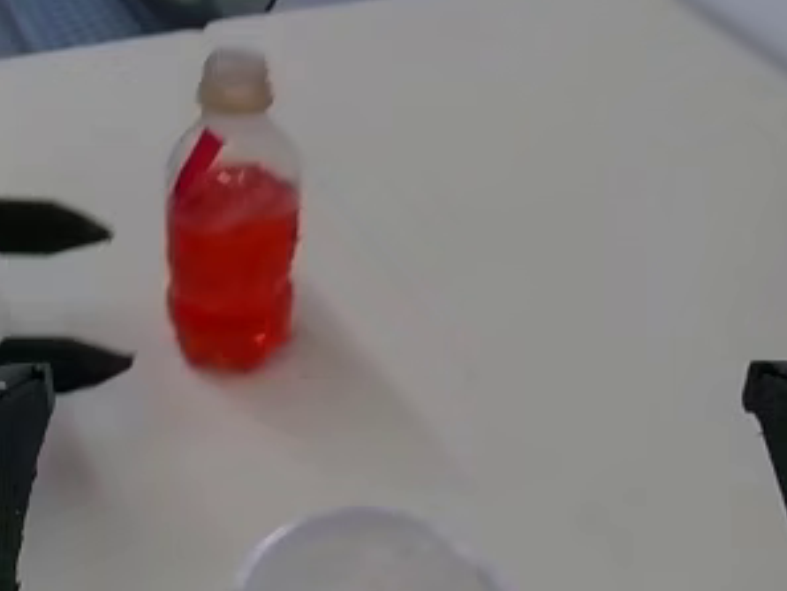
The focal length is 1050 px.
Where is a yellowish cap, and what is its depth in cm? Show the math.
Position in the image: (234, 88)
Endpoints: (200, 82), (268, 82)
Size in the image = 268 − 200 = 68 px
Actual size ≈ 2.8 cm
Depth = focal length × actual size / size in the image = 1050 × 2.8 / 68 = 43.2 cm
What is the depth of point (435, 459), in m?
0.474
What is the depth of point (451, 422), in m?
0.492
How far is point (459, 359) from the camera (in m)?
0.523
